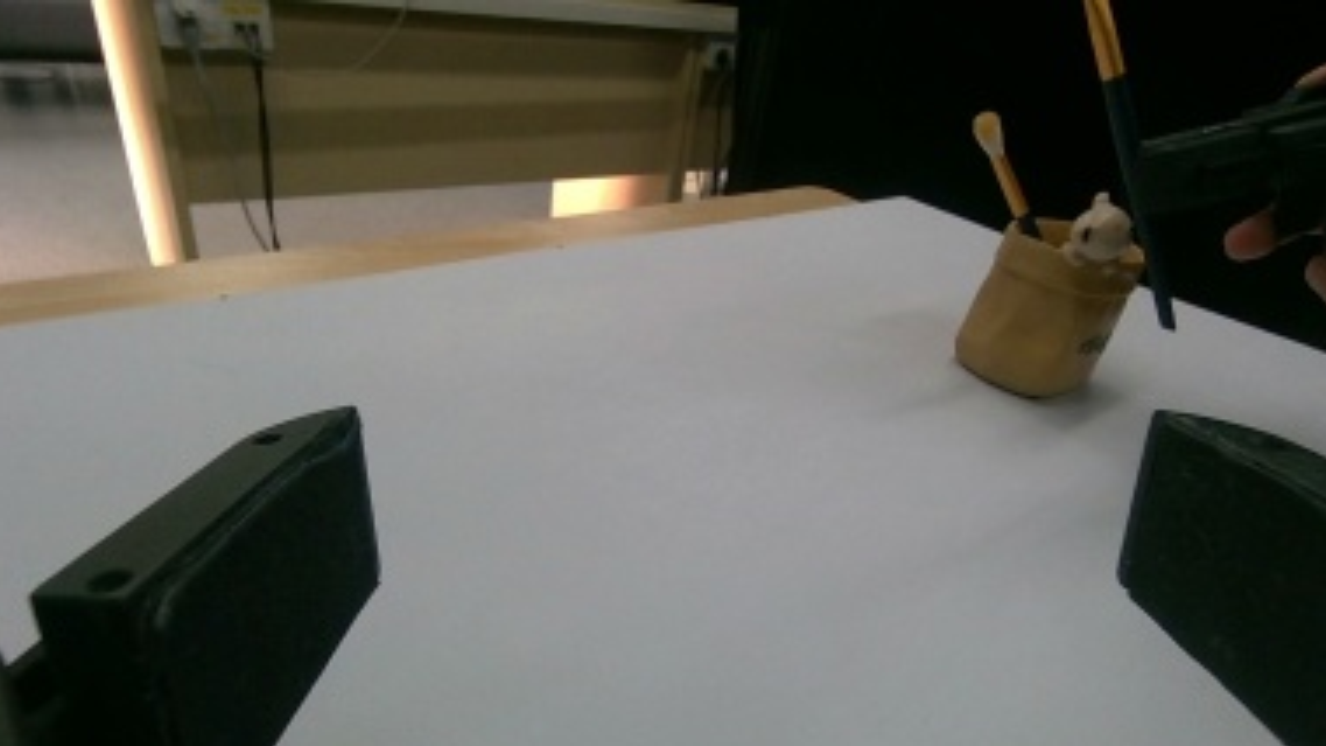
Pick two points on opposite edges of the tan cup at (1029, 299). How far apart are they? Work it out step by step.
True size ≈ 6.7 cm
Edge pixels: (987, 279), (1107, 336)
Size in pixels = √((1107 - 987)² + (336 - 279)²) = 133 px
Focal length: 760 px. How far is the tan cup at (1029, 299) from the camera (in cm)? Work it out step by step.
Distance = focal length · true size / size in pixels = 760 · 6.7 / 133 = 38.3 cm
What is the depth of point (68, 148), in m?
2.44
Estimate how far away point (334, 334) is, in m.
0.36
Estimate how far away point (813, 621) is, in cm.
24.6
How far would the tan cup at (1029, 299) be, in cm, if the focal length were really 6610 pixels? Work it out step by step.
Distance = focal length · true size / size in pixels = 6610 · 6.7 / 133 = 333.0 cm
